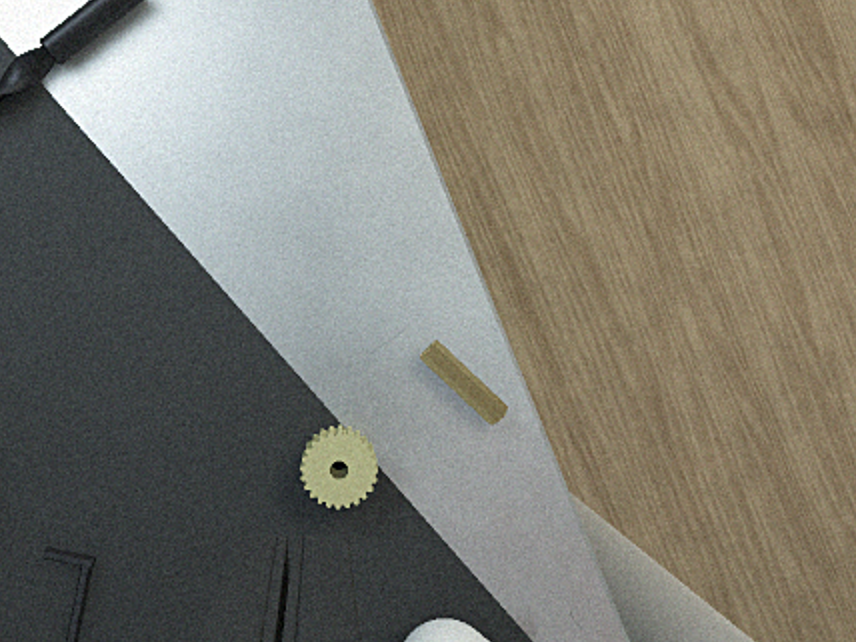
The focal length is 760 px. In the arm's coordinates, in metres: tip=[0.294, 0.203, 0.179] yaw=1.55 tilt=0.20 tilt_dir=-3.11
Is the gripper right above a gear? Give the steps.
Gear: pixel (333, 479)
Spot straight below the gripper: (318, 449)
Offset right in the image ≈ 0.005 m
Offset up in the image ≈ -0.011 m
Image right, in the arm's axes = (cos(yaw), sin(yaw)) = (cos(1.55), sin(1.55)) = (0.021, 1.000)
Image up, in the arm's axes = (-sin(yaw), cos(yaw)) = (-1.000, 0.021)
Move = offset right × image right + offset up × image up = 0.005 × (0.021, 1.000) + (-0.011) × (-1.000, 0.021) = (0.011, 0.005) m
Goal = tip + move = (0.294, 0.203) + (0.011, 0.005) = (0.305, 0.208) m
Length of the move = √(0.011² + 0.005²) = 0.012 m
Lined up (within 0.02 m)? 0.012 < 0.02, so yes
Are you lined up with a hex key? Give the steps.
Hex key: pixel (77, 609)
Spot straight below the gripper: (318, 449)
Offset right in the image ≈ -0.094 m
Offset up in the image ≈ -0.060 m
Image right, in the arm's axes = (cos(yaw), sin(yaw)) = (cos(1.55), sin(1.55)) = (0.021, 1.000)
Image up, in the arm's axes = (-sin(yaw), cos(yaw)) = (-1.000, 0.021)
Move = offset right × image right + offset up × image up = -0.094 × (0.021, 1.000) + (-0.060) × (-1.000, 0.021) = (0.058, -0.095) m
Goal = tip + move = (0.294, 0.203) + (0.058, -0.095) = (0.352, 0.108) m
Length of the move = √(0.058² + (-0.095)²) = 0.111 m
Lined up (within 0.02 m)? 0.111 ≥ 0.02, so no
